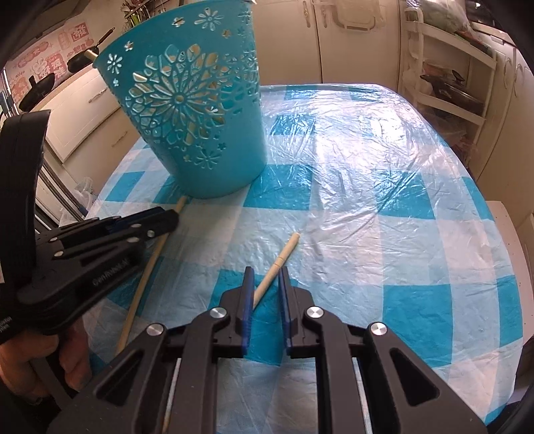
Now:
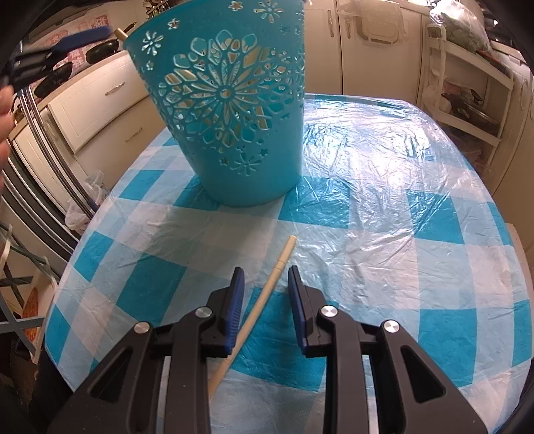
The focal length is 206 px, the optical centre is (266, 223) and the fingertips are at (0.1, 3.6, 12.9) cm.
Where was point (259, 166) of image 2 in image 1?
[220, 159]
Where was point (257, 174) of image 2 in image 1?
[219, 166]
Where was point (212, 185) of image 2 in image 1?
[183, 181]
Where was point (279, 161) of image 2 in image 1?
[239, 153]
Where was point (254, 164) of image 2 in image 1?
[214, 157]
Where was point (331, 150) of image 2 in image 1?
[297, 137]
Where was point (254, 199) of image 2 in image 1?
[220, 190]
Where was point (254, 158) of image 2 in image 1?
[214, 153]
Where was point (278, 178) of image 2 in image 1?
[241, 168]
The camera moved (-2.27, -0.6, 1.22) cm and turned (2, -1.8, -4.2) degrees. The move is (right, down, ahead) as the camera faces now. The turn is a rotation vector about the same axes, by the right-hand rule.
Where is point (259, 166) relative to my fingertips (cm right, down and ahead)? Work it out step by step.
Match in image 1: (220, 159)
Lens distortion: too large to triangulate
Estimated depth ~ 14.3 cm
Right of the camera = (x - centre x) * depth / focal length = (259 - 266) * 14.3 / 206 = -0.5 cm
Down from the camera = (y - centre y) * depth / focal length = (166 - 223) * 14.3 / 206 = -4.0 cm
From the fingertips = (right, down, depth) - fingertips = (-0.5, -4.0, 14.3) - (0.1, 3.6, 12.9) = (-0.6, -7.6, 1.4) cm
Would closing now pinch that exact spot? no
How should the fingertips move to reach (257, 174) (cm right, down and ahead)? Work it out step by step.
Match in image 1: (219, 166)
Lens distortion: small
With the camera's turn undone = (219, 166) rotated by (-2, 1.8, 4.2) degrees = (230, 171)
Shift in x = 230 - 257 = -27 px
Pixels from centre = 230 - 266 = -36 px
Depth = (focal length * move right - pixels from centre * move ahead) / shift = (206 * (-2.27) - (-36) * 1.22) / (-27) = (-467.62 - (-43.92)) / (-27) = -423.7 / (-27) = 15.7 cm
Right of the camera = (x - centre x) * depth / focal length = (257 - 266) * 15.7 / 206 = -0.7 cm
Down from the camera = (y - centre y) * depth / focal length = (174 - 223) * 15.7 / 206 = -3.7 cm
From the fingertips = (right, down, depth) - fingertips = (-0.7, -3.7, 15.7) - (0.1, 3.6, 12.9) = (-0.8, -7.3, 2.8) cm
Would closing now pinch that exact spot? no
